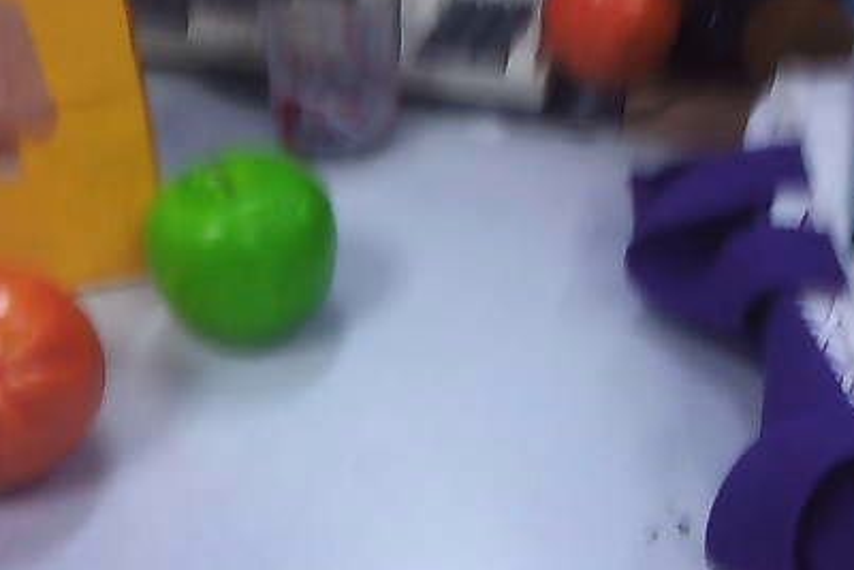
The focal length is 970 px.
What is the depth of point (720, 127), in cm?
53.5
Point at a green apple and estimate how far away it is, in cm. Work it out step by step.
Pixel: (238, 227)
Edges: (203, 163), (289, 335)
Size in pixels = √((289 - 203)² + (335 - 163)²) = 192 px
Physical size ≈ 8.0 cm
Depth = focal length × physical size / size in pixels = 970 × 8.0 / 192 = 40.4 cm
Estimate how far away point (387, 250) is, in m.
0.473
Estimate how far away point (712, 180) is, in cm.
40.0
